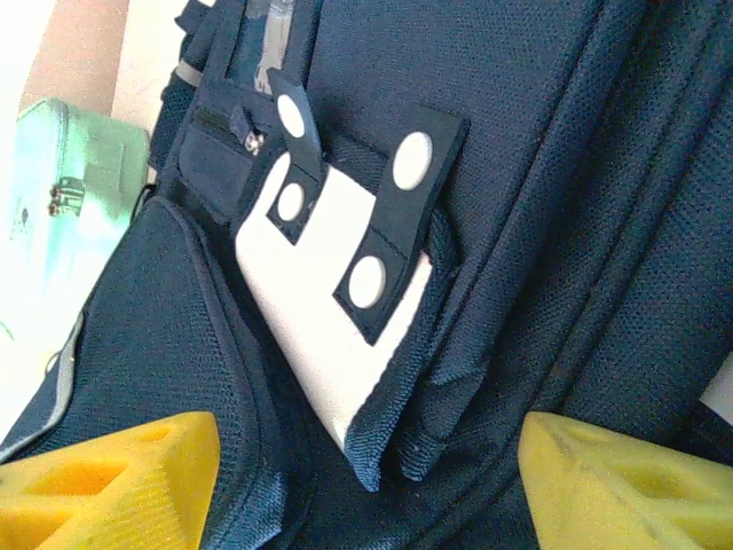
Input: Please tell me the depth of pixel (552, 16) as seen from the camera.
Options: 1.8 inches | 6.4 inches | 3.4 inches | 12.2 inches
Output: 3.4 inches
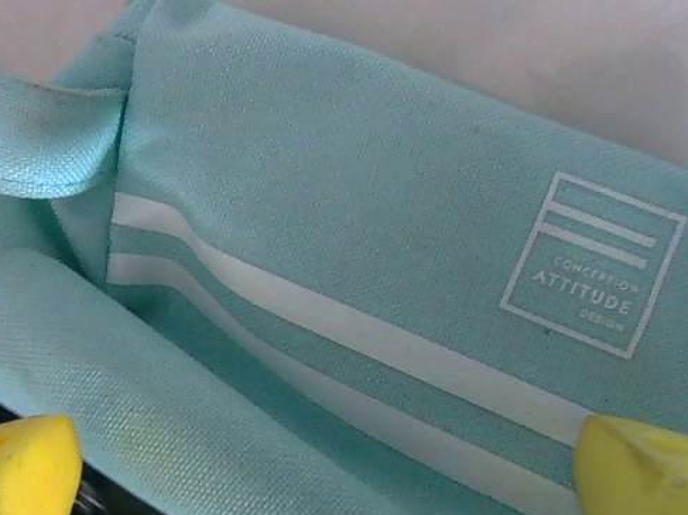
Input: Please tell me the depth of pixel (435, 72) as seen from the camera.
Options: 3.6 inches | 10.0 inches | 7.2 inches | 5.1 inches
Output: 5.1 inches
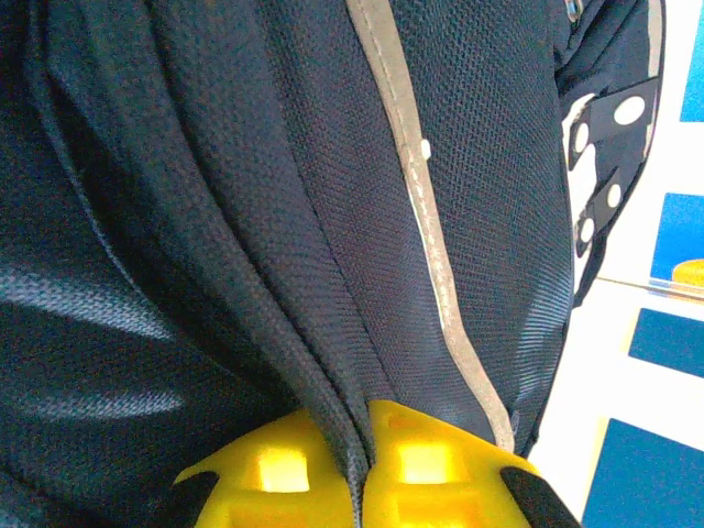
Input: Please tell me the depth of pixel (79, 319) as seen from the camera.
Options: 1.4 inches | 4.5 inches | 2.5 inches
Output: 2.5 inches
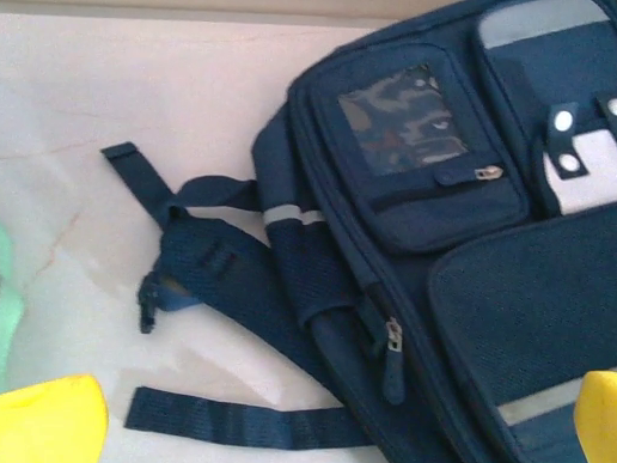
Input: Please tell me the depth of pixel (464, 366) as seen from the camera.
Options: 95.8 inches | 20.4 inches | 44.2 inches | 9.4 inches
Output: 9.4 inches
